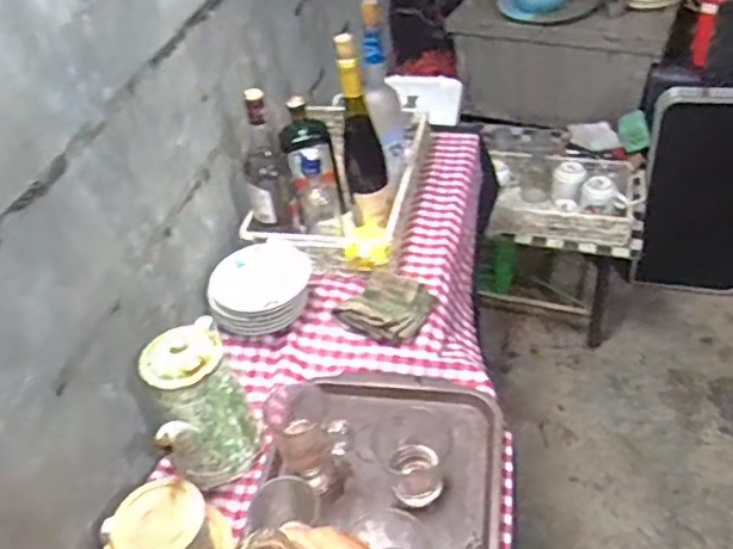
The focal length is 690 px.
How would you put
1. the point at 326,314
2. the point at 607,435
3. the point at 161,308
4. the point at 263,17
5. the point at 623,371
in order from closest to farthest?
the point at 161,308, the point at 326,314, the point at 263,17, the point at 607,435, the point at 623,371

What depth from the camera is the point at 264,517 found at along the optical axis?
0.821m

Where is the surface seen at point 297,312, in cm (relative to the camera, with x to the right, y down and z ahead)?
(-10.9, 6.0, 109.4)

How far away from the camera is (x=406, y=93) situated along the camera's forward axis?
190.6 centimetres

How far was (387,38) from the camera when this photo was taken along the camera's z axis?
92.54 inches

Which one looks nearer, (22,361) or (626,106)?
(22,361)

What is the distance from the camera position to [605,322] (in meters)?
2.060

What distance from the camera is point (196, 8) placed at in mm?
1031

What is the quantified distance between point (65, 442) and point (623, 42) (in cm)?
177.1

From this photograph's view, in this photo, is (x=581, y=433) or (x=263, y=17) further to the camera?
(x=581, y=433)

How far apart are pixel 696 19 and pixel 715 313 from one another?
2.883 ft

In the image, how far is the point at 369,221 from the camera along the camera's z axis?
1.163 meters

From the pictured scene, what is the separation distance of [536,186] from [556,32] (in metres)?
0.489

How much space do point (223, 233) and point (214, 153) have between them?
132 mm

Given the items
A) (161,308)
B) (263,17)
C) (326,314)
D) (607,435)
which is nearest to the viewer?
(161,308)

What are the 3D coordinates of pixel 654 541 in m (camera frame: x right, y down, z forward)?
(0.665, 0.616, 1.589)

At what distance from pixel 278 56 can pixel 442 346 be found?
0.669 m

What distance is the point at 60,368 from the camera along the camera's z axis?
767 millimetres

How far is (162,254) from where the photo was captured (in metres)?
0.961

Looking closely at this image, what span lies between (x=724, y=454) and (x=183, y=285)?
1.459 m

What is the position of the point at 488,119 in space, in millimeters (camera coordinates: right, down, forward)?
(383, -484, 2156)

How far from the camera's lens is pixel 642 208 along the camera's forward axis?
171.7cm

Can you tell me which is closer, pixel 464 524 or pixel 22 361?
pixel 22 361
